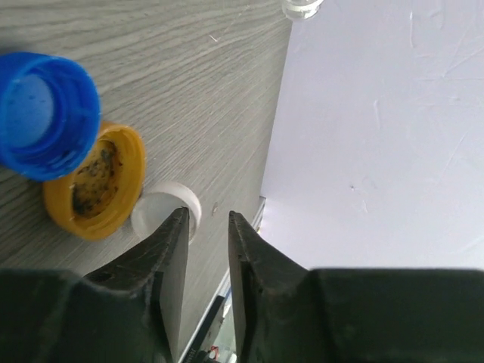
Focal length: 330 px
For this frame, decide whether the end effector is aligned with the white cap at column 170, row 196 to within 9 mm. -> no
